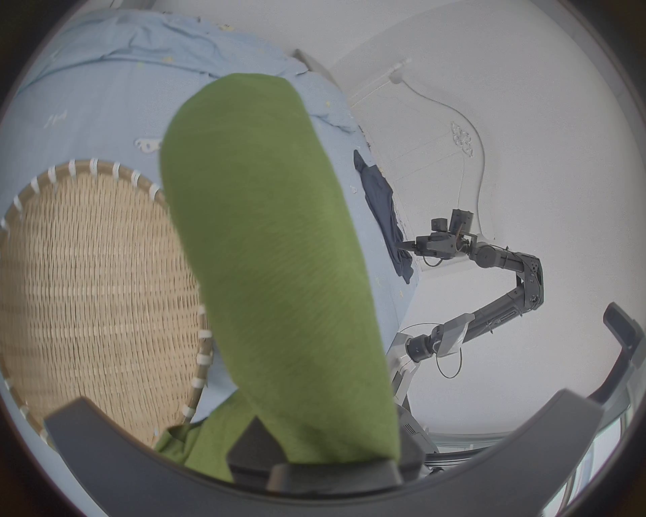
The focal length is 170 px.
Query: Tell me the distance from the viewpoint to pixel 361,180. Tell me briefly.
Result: Somewhere near 0.723 meters.
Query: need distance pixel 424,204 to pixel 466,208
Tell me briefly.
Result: Around 0.257 meters, point to point.
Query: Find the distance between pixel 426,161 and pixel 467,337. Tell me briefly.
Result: Straight line: 0.976 meters.
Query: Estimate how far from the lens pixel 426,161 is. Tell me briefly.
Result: Estimated at 0.875 meters.
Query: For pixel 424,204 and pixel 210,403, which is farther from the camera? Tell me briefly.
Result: Pixel 424,204 is the farther one.
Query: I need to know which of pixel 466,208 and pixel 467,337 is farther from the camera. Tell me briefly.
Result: The farther one is pixel 466,208.
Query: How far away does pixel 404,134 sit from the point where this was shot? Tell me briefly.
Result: Its depth is about 0.900 meters.
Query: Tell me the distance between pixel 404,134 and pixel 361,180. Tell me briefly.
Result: Approximately 0.591 meters.
